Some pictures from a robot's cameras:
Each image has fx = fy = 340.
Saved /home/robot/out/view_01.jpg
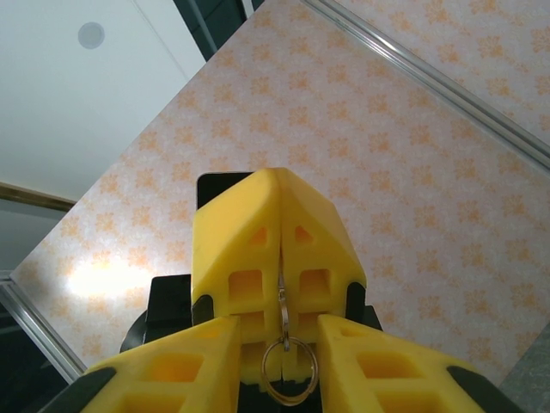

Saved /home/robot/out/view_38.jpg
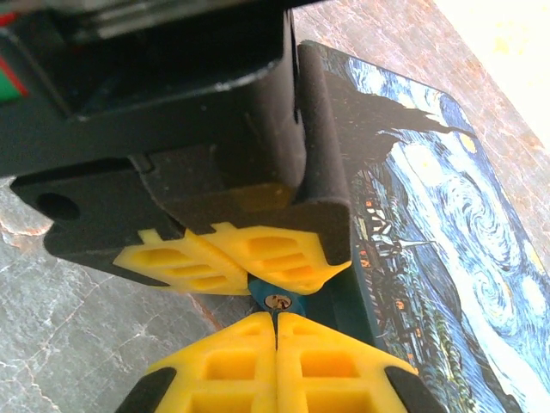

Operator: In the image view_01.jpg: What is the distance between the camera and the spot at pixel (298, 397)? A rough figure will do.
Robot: The camera is separated from the spot at pixel (298, 397) by 100 mm.
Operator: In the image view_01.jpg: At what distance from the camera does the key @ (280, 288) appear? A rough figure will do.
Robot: The range from the camera to the key @ (280, 288) is 91 mm.
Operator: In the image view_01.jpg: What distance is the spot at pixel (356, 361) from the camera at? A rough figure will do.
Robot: From the lens, the spot at pixel (356, 361) is about 67 mm away.
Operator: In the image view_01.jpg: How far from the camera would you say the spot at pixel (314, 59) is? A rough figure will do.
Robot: The spot at pixel (314, 59) has a depth from the camera of 825 mm.
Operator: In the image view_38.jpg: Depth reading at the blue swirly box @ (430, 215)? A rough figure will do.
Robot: The blue swirly box @ (430, 215) lies at roughly 143 mm from the camera.
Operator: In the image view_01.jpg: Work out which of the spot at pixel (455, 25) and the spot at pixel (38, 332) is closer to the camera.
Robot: From the camera's viewpoint, the closer of the spot at pixel (455, 25) and the spot at pixel (38, 332) is the spot at pixel (455, 25).
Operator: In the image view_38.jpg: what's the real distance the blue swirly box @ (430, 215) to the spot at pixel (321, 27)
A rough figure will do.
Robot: The distance separating the blue swirly box @ (430, 215) and the spot at pixel (321, 27) is roughly 257 mm.
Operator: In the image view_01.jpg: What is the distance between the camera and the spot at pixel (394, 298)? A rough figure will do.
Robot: The camera is separated from the spot at pixel (394, 298) by 708 mm.
